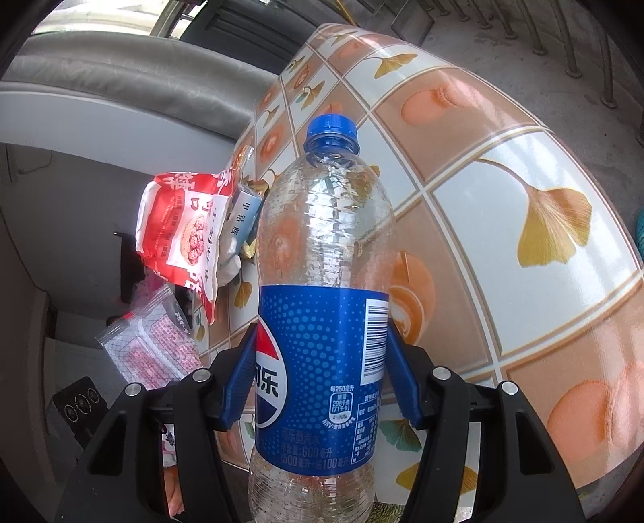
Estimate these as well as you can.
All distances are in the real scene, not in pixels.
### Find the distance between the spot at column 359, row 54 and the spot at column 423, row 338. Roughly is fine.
301 mm

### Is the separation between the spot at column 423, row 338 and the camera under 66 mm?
No

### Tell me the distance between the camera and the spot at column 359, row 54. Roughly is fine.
210 mm

